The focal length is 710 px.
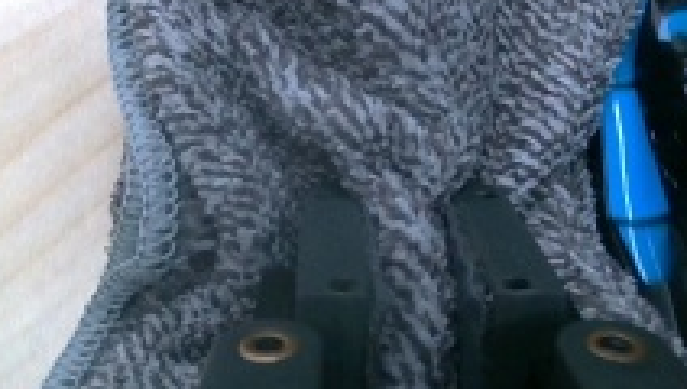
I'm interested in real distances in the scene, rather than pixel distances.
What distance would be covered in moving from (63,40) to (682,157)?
0.115m

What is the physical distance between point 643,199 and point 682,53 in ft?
0.095

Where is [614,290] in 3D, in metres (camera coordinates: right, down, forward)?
(0.035, 0.012, 0.092)

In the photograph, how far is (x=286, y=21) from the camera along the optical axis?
0.290ft

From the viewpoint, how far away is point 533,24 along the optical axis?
94mm

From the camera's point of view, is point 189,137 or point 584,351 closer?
point 584,351

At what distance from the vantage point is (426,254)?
0.083 meters

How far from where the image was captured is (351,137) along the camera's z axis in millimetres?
86

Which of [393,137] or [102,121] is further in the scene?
[102,121]

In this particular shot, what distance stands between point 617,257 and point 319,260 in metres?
0.047

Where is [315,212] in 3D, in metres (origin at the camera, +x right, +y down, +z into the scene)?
(-0.003, 0.002, 0.085)

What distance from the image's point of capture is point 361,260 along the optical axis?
77 mm

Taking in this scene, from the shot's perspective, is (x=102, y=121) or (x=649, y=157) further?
(x=102, y=121)

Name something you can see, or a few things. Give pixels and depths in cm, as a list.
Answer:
- grey cloth (358,14): 8.4 cm

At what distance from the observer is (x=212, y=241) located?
9.0 cm

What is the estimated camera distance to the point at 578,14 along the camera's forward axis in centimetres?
9.4

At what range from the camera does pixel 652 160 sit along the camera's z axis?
110mm
